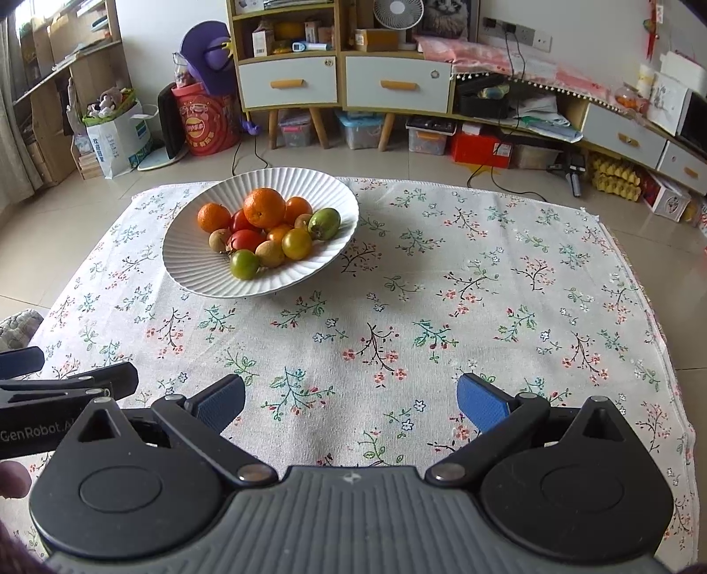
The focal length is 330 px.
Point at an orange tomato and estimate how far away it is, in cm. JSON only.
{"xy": [264, 208], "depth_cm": 29.8}
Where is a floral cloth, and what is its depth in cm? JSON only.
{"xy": [447, 281], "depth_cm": 31.5}
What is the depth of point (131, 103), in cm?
108.8
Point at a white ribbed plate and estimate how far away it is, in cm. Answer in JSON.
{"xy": [199, 270], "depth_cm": 29.4}
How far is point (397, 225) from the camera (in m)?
0.370
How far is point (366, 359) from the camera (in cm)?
26.4
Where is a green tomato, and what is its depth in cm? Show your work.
Pixel: (244, 262)
Edges: (245, 249), (245, 279)
Size in the image = 279 - 249 = 30 px
True size ≈ 2.7 cm
Distance from the camera = focal length * true size / size in the image = 330 * 2.7 / 30 = 29.7 cm
